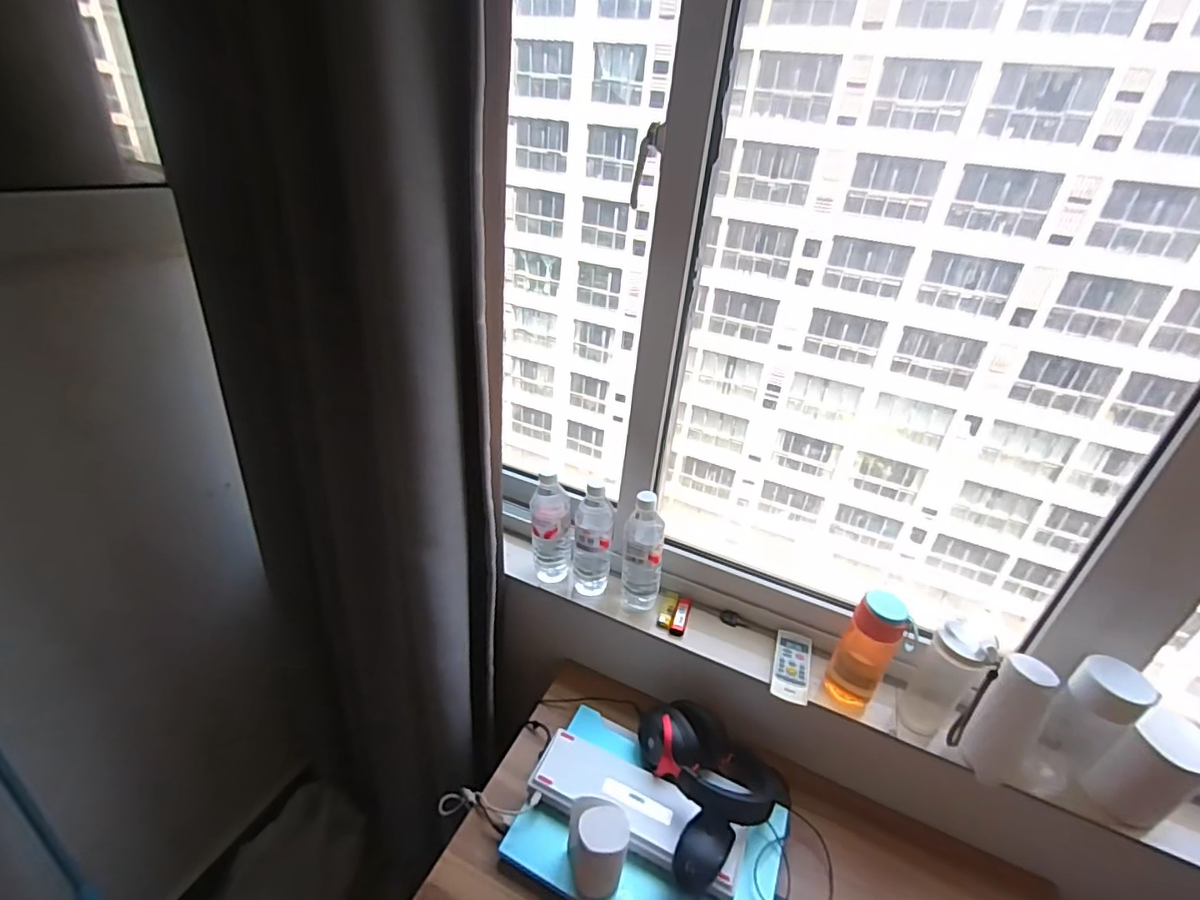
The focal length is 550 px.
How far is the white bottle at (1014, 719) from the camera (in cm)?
75.3
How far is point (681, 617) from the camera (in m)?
0.950
